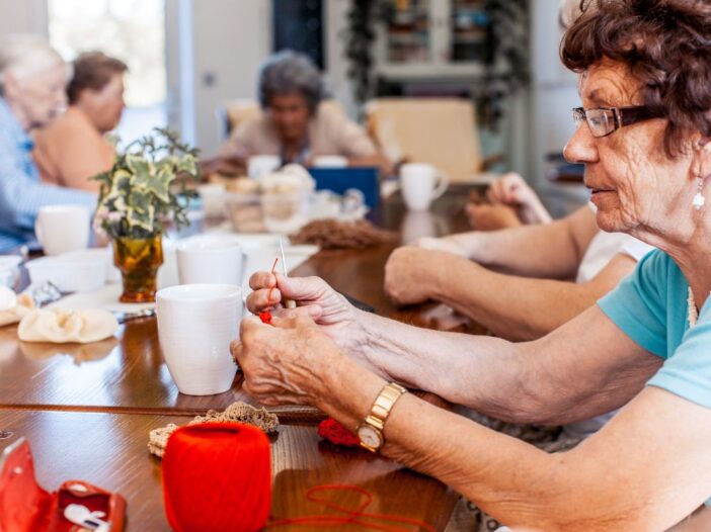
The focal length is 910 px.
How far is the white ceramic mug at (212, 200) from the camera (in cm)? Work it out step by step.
Edge pixels: (212, 183), (212, 217)
Physical size ≈ 10.3 cm
Size in the image = 217 − 183 = 34 px
Depth = focal length × physical size ÷ size in the image = 910 × 10.3 ÷ 34 = 275.7 cm
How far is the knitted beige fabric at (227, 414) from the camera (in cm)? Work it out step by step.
Edge pixels: (147, 441), (278, 417)
Physical size ≈ 14.1 cm
Size in the image = √((278 − 147)² + (441 − 417)²) = 133 px
Depth = focal length × physical size ÷ size in the image = 910 × 14.1 ÷ 133 = 96.5 cm
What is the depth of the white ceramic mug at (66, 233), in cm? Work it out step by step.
Edge pixels: (34, 228), (90, 228)
Physical size ≈ 11.5 cm
Size in the image = 90 − 34 = 56 px
Depth = focal length × physical size ÷ size in the image = 910 × 11.5 ÷ 56 = 186.9 cm
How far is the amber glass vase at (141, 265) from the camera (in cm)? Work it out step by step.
Edge pixels: (138, 238), (138, 303)
Physical size ≈ 10.7 cm
Size in the image = 303 − 238 = 65 px
Depth = focal length × physical size ÷ size in the image = 910 × 10.7 ÷ 65 = 149.8 cm
